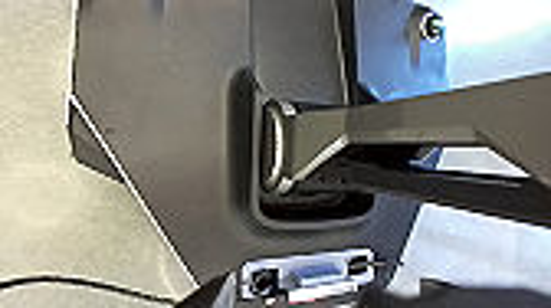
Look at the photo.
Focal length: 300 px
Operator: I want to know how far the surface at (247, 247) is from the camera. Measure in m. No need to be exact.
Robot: About 0.40 meters from the camera.
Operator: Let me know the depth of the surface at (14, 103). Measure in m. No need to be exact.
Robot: Its depth is about 0.57 meters.
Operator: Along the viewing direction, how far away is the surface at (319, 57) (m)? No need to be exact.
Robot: Maybe 0.53 meters.
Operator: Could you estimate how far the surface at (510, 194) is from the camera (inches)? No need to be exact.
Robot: Estimated at 7 inches.
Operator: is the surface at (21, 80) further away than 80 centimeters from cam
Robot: no
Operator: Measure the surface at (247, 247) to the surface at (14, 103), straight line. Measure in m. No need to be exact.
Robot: My estimate is 0.54 meters.
